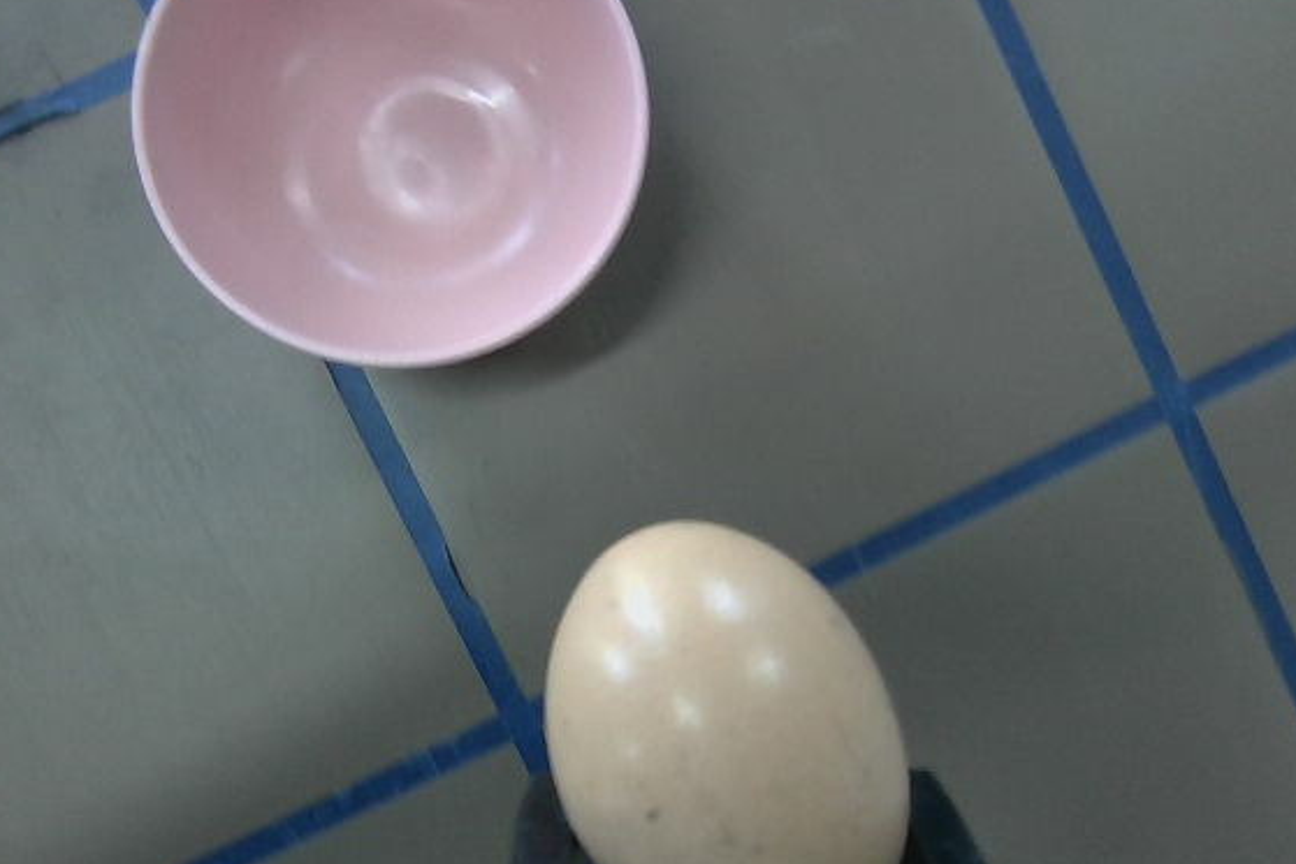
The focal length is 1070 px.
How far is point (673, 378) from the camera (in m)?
0.34
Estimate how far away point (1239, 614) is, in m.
0.35
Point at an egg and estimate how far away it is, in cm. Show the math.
Position in the image: (724, 737)
Edges: (568, 817), (881, 683)
Apparent size = sqrt((881 - 568)^2 + (817 - 683)^2) = 340 px
True size ≈ 4.5 cm
Depth = focal length * true size / apparent size = 1070 * 4.5 / 340 = 14.2 cm
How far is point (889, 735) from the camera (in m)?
0.14
